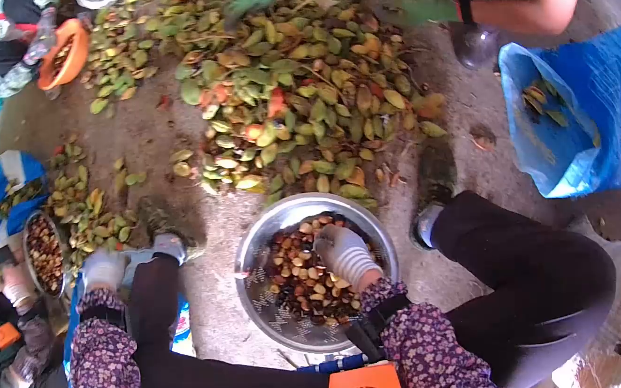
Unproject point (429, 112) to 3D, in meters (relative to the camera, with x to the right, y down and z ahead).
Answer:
(0.284, -0.199, 0.628)

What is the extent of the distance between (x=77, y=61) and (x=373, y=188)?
43.36 inches

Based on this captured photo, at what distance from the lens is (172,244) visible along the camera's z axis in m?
0.630

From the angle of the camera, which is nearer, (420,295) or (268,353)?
(420,295)

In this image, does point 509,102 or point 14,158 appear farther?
point 14,158

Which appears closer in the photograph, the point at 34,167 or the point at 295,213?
the point at 295,213

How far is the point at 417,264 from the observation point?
0.647 meters

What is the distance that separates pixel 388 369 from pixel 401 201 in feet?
1.390

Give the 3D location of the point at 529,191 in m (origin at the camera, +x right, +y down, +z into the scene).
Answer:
(0.566, -0.037, 0.586)

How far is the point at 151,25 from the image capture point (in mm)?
721

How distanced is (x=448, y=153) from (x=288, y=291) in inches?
19.71

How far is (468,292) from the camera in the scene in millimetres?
631

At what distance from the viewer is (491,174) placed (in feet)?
2.016

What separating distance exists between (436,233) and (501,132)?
0.347m

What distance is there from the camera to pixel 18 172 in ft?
2.295

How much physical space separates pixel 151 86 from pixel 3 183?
2.524ft

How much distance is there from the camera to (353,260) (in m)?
0.408

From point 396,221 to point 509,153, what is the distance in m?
0.357

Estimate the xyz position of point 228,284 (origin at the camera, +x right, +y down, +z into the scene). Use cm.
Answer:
(-21.6, 23.6, 71.3)

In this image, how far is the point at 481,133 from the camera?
2.025 ft

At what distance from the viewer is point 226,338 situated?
72.6 cm
